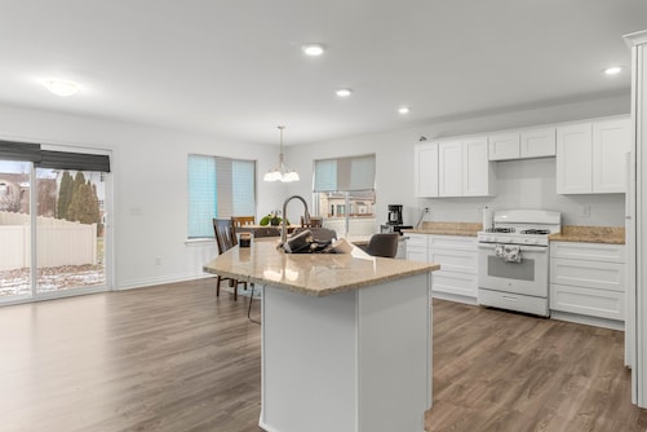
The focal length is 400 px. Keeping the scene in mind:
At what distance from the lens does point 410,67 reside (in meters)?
3.68

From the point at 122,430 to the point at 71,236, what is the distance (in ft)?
14.0

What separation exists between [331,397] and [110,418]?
1427 millimetres

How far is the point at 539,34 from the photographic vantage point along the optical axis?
2.97 m

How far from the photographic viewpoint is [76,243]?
18.6 ft

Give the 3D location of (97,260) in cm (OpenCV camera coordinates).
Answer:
(-334, 66, 589)

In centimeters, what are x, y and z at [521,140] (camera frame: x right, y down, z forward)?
(245, -94, 500)

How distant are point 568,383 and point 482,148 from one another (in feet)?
10.7

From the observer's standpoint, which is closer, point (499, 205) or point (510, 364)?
point (510, 364)

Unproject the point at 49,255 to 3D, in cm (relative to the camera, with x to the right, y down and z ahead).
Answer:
(-372, 54, 541)

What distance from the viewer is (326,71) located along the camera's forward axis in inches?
149

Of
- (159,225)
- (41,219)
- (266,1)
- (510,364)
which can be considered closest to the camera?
(266,1)

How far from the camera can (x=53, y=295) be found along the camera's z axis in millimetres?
5411

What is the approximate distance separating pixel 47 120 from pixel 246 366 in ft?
14.7

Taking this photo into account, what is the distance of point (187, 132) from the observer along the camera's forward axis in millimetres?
6756

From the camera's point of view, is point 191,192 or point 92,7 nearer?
point 92,7

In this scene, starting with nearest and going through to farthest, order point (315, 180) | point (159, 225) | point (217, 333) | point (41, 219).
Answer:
point (217, 333)
point (41, 219)
point (159, 225)
point (315, 180)

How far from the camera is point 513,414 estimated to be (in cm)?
241

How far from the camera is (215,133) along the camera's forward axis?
6936mm

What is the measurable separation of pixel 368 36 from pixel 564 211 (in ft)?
11.6

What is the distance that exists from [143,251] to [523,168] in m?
5.66

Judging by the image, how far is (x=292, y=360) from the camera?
2041 millimetres

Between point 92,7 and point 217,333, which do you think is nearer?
point 92,7
